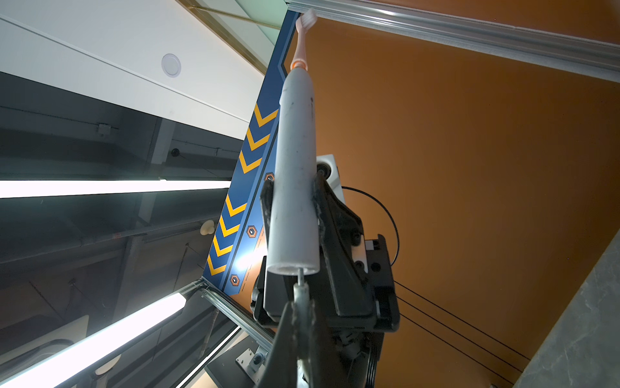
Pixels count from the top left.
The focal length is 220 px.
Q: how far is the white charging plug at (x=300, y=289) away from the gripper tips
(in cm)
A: 1.0 cm
